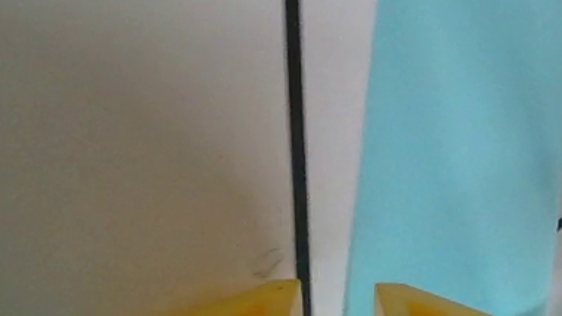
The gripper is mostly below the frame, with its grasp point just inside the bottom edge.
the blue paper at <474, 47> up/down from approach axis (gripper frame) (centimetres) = up: 2.1
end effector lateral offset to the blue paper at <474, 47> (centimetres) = right: 3.4
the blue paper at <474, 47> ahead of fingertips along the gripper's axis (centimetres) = 6.3
